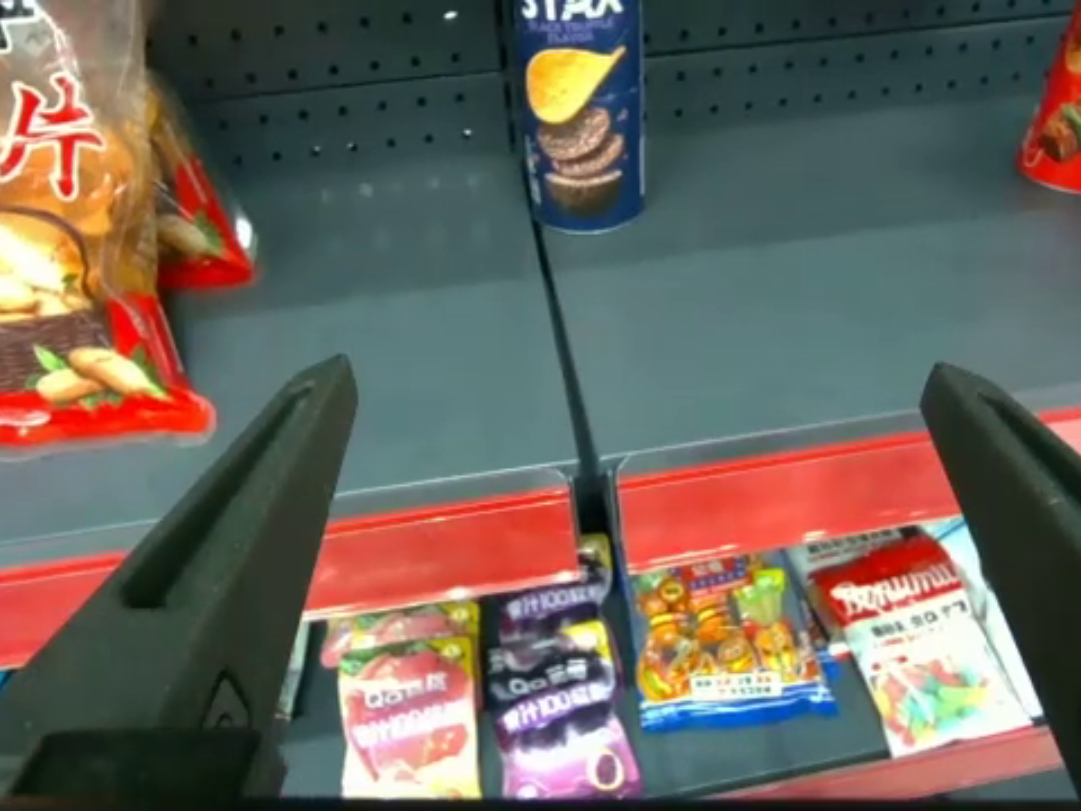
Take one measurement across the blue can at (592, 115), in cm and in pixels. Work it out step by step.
Physical span ≈ 6.8 cm
Edges: (515, 118), (643, 114)
Span in pixels = √((643 - 515)² + (118 - 114)²) = 128 px
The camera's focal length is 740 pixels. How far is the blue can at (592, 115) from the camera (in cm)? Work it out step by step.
Distance from the camera = focal length · physical span / span in pixels = 740 · 6.8 / 128 = 39.3 cm
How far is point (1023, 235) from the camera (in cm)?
40.1
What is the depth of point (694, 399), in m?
0.318
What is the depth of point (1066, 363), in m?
0.326
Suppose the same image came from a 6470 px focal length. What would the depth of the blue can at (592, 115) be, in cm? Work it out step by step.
Distance from the camera = focal length · physical span / span in pixels = 6470 · 6.8 / 128 = 343.7 cm
